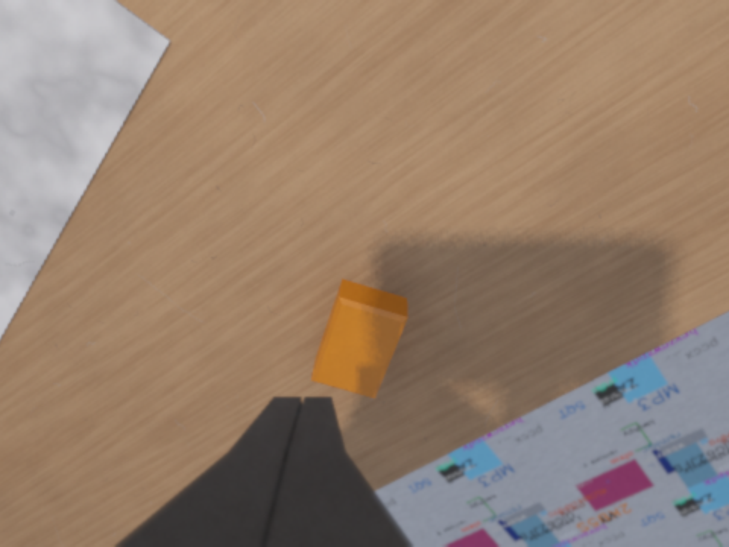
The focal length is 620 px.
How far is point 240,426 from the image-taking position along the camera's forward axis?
0.240m

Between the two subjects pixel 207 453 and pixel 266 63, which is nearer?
pixel 266 63

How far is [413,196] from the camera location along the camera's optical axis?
0.195 m

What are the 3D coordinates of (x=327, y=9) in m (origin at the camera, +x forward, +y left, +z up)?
(0.172, 0.010, 0.073)

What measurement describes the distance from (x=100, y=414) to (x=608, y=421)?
125.4 centimetres

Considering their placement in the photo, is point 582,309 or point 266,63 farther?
point 582,309

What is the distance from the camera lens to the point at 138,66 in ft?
0.587

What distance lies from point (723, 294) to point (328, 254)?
132 mm

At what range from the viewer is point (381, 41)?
0.574ft

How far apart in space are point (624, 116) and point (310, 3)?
0.316 ft

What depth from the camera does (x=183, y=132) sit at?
0.620 ft

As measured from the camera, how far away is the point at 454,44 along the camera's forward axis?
0.175 m

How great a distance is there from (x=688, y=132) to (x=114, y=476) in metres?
0.246

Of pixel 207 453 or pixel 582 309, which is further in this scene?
pixel 207 453

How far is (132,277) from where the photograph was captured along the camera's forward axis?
8.36 inches

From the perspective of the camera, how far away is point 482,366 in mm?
223

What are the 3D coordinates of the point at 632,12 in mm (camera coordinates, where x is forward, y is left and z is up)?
(169, -73, 71)

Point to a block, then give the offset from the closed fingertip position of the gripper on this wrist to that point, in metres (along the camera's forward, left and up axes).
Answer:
(360, 339), offset (0.087, -0.010, 0.006)
